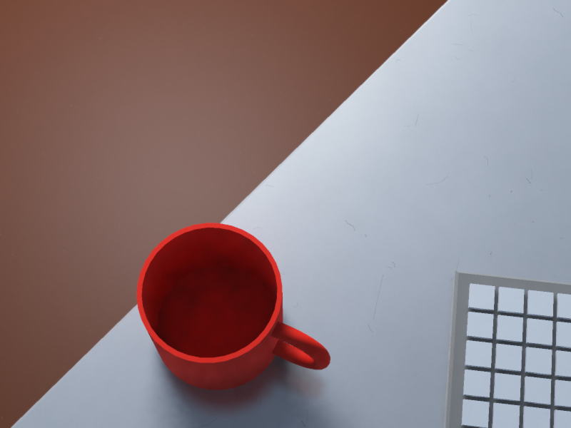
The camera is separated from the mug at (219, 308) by 688 millimetres.
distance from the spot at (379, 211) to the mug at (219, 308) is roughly 129 millimetres
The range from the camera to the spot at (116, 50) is 1614 millimetres.
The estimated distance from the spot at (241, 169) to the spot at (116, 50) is 281 millimetres.
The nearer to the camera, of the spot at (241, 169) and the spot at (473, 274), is the spot at (473, 274).
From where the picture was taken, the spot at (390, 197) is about 719 millimetres away.
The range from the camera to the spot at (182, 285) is 693 millimetres.
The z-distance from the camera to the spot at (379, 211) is 716 millimetres.
